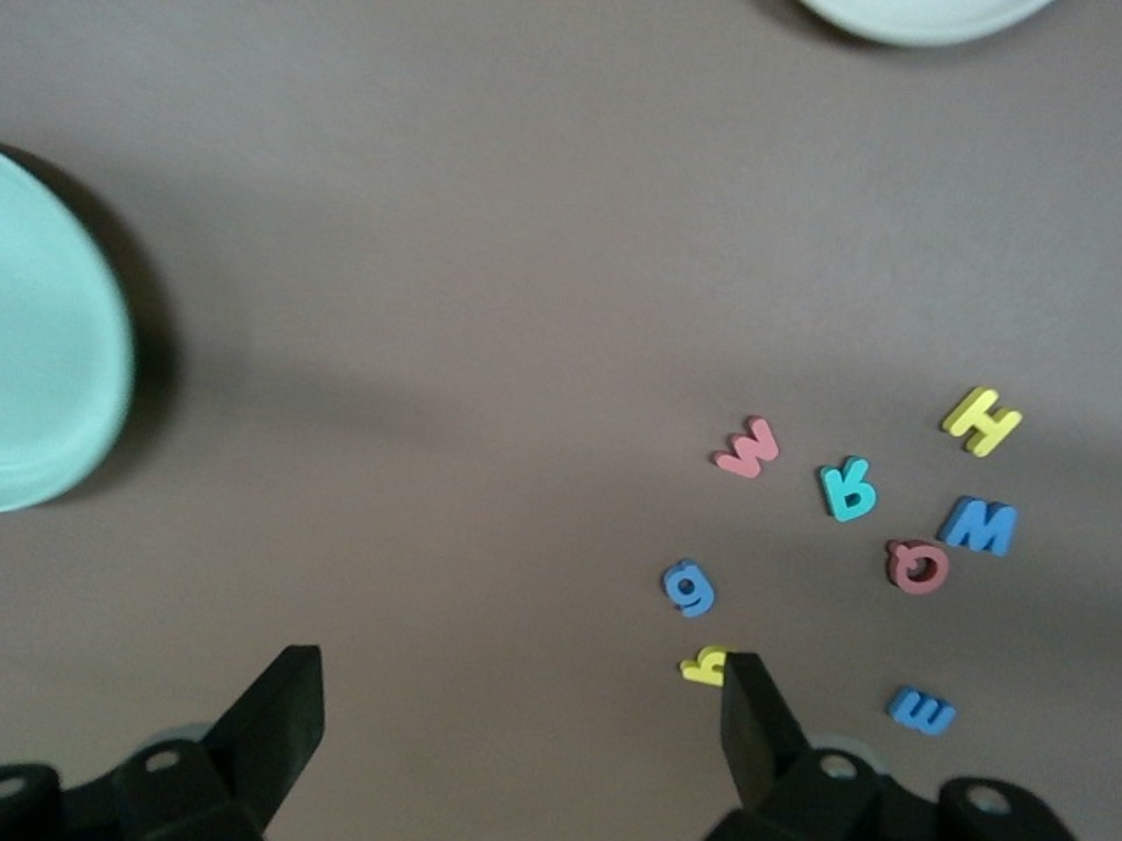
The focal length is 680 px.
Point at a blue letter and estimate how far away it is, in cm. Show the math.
Position in the image: (975, 524)
Edges: (949, 518), (1012, 532)
Size in pixels = sqrt((1012 - 949)^2 + (532 - 518)^2) = 65 px
True size: about 4.0 cm
Depth = focal length * true size / size in pixels = 680 * 4.0 / 65 = 41.8 cm
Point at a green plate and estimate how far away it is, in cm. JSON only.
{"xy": [63, 316], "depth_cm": 35.4}
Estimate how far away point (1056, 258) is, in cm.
36.6
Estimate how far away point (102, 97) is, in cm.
33.1
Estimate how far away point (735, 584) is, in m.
0.42
